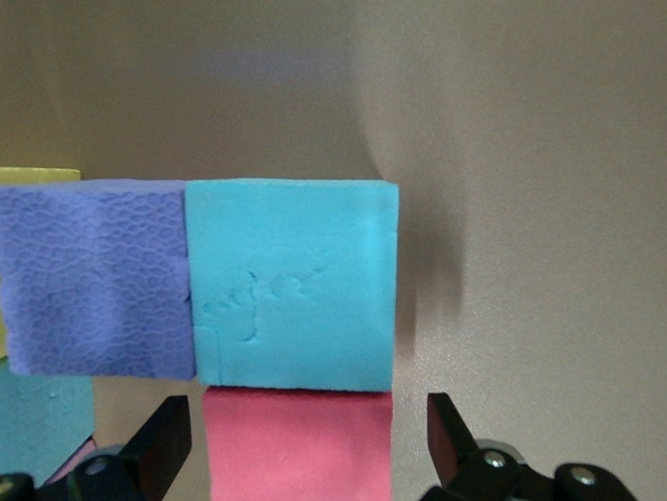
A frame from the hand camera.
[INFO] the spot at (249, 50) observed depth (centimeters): 15.8
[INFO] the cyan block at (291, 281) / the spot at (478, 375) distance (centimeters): 10.9
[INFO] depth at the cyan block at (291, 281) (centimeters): 11.5
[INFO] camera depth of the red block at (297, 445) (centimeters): 12.4
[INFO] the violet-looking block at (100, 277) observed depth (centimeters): 11.5
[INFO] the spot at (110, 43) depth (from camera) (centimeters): 16.0
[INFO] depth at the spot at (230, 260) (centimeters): 11.4
